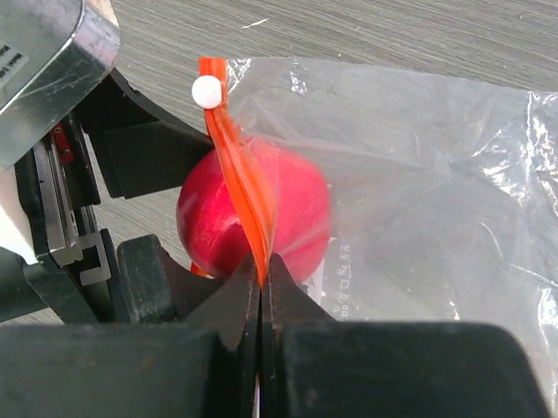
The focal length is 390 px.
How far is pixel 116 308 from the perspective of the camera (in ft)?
0.451

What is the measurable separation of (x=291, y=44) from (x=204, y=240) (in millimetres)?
233

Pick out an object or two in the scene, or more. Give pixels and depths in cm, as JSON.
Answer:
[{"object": "zipper", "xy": [243, 200], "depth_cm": 13.4}]

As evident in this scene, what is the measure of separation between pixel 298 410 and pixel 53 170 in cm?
11.1

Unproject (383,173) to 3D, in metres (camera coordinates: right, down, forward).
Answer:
(0.081, -0.028, 0.305)

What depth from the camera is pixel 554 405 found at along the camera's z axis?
26.3 centimetres

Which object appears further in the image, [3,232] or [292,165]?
[292,165]

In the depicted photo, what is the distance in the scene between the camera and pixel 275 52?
1.124 feet

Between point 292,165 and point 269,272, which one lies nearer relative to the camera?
point 269,272

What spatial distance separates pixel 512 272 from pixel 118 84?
0.910 ft

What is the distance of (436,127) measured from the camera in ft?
0.997

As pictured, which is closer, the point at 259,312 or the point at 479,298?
the point at 259,312

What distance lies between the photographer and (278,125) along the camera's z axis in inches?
13.07

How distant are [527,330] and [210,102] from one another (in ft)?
0.853

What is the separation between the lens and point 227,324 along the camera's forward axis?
0.080 meters

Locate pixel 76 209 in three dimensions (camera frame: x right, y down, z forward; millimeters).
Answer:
(-80, 0, 152)

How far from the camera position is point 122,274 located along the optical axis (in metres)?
0.092

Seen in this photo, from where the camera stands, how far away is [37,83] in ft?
0.250
